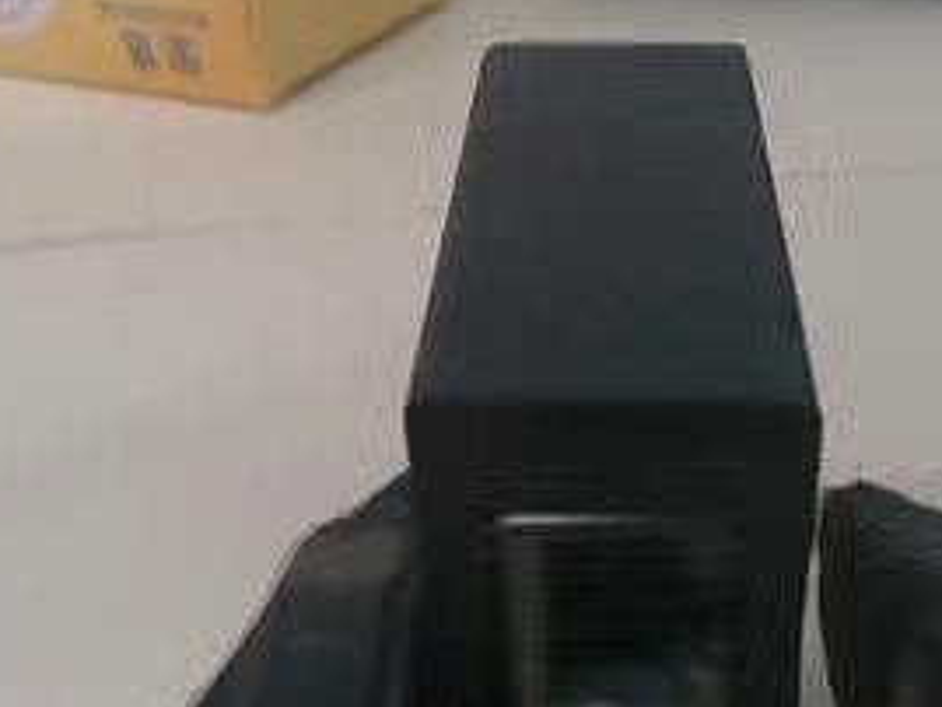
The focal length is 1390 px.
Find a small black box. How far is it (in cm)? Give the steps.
Location: (611, 414)
Edge pixels: (425, 560), (807, 560)
Size in the image = 807 - 425 = 382 px
Real size: about 2.1 cm
Depth = focal length * real size / size in the image = 1390 * 2.1 / 382 = 7.6 cm
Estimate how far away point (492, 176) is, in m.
0.102
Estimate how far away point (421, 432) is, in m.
0.076
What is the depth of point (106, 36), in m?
0.254
